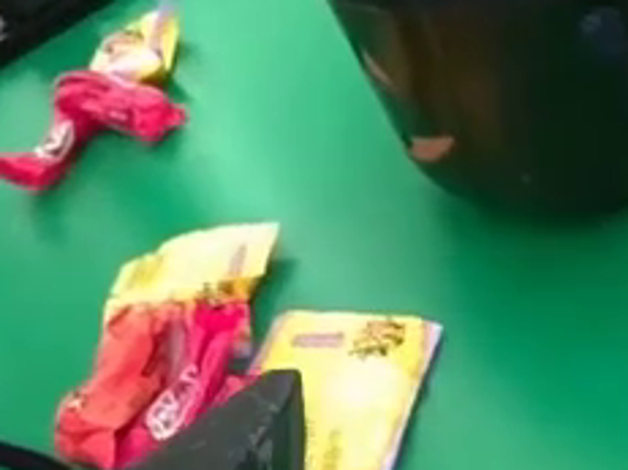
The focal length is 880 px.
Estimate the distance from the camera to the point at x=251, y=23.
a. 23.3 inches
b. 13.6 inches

a

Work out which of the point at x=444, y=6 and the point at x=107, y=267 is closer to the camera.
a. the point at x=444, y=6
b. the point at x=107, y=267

a

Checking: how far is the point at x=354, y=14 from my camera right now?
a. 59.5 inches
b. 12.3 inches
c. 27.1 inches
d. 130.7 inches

b

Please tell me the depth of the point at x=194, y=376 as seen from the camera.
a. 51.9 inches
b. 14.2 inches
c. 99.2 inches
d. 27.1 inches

b

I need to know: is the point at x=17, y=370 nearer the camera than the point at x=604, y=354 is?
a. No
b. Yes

a

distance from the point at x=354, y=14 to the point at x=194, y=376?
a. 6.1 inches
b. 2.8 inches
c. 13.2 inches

a

